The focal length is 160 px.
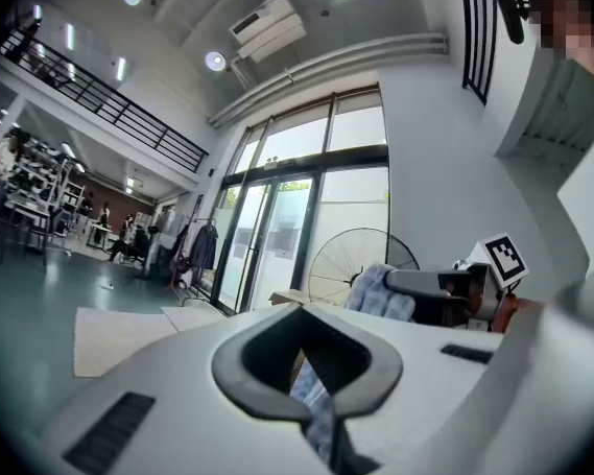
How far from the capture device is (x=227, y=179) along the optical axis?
3480mm

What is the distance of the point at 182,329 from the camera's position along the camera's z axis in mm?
1474

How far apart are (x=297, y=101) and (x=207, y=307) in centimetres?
463.6

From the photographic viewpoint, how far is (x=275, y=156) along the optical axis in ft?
9.552

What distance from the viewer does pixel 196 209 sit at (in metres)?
3.333

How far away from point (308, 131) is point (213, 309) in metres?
3.635

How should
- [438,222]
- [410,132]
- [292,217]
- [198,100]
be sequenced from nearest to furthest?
[438,222], [410,132], [292,217], [198,100]

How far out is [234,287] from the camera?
247.9 centimetres

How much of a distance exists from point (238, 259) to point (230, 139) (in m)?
3.285

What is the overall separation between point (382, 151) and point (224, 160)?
3.563 metres

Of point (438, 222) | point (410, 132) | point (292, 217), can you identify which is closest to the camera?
point (438, 222)

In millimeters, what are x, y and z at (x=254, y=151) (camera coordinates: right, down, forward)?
(-983, -1945, 3266)

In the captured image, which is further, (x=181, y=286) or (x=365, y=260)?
(x=181, y=286)

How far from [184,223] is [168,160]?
1658 mm

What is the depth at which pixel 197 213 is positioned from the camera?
3234 mm

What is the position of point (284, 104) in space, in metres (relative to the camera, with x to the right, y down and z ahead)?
(-0.316, -3.197, 3.117)

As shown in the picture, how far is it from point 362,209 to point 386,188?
39.8 cm

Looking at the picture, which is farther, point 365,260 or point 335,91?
point 335,91

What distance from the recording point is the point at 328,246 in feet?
4.055

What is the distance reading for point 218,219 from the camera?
328.6 cm

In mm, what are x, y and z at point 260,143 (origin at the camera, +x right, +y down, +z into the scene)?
(-851, -2161, 3265)

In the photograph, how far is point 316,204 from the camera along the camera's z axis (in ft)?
6.921

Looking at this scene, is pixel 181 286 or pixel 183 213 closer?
pixel 181 286
